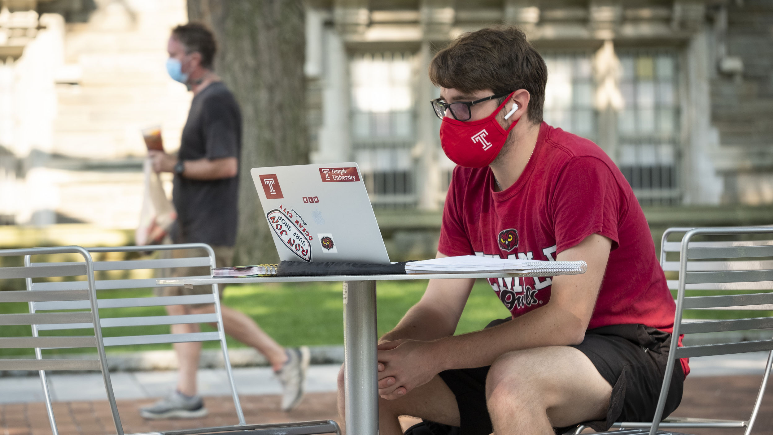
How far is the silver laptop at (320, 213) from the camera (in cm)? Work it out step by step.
Opposite edges: (251, 170), (389, 262)
Actual size ≈ 39.2 cm
Apparent size = √((389 - 251)² + (262 - 170)²) = 166 px
Focal length ≈ 1630 px
Distance from the camera = focal length × actual size / apparent size = 1630 × 39.2 / 166 = 384.9 cm
